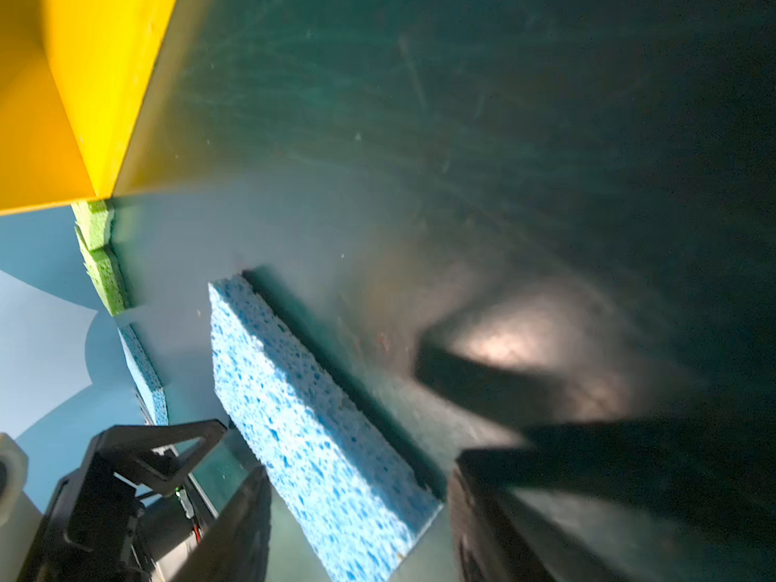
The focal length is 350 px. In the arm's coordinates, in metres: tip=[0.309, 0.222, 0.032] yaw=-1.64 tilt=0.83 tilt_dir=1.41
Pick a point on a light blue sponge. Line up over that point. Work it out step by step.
Light blue sponge: pixel (344, 483)
Where the gripper would land: (403, 434)
Offset right in the image ≈ -0.011 m
Offset up in the image ≈ -0.016 m
Image right, in the arm's axes = (cos(yaw), sin(yaw)) = (cos(-1.64), sin(-1.64)) = (-0.069, -0.998)
Image up, in the arm's axes = (-sin(yaw), cos(yaw)) = (0.998, -0.069)
Move = offset right × image right + offset up × image up = -0.011 × (-0.069, -0.998) + (-0.016) × (0.998, -0.069) = (-0.015, 0.012) m
Target = tip + move = (0.309, 0.222) + (-0.015, 0.012) = (0.294, 0.234) m
Distance to move = √((-0.015)² + 0.012²) = 0.019 m
Lined up before the move (within 0.02 m)? 0.019 < 0.02, so yes
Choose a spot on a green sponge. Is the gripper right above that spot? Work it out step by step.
Green sponge: pixel (99, 260)
Where the gripper would land: (403, 434)
Offset right in the image ≈ -0.416 m
Offset up in the image ≈ -0.052 m, after correcting for the viewing angle (in raw pixels, the point is above the landing spot)
Image right, in the arm's axes = (cos(yaw), sin(yaw)) = (cos(-1.64), sin(-1.64)) = (-0.069, -0.998)
Image up, in the arm's axes = (-sin(yaw), cos(yaw)) = (0.998, -0.069)
Move = offset right × image right + offset up × image up = -0.416 × (-0.069, -0.998) + (-0.052) × (0.998, -0.069) = (-0.023, 0.419) m
Target = tip + move = (0.309, 0.222) + (-0.023, 0.419) = (0.286, 0.641) m
Distance to move = √((-0.023)² + 0.419²) = 0.420 m
Lined up (within 0.02 m)? 0.420 ≥ 0.02, so no
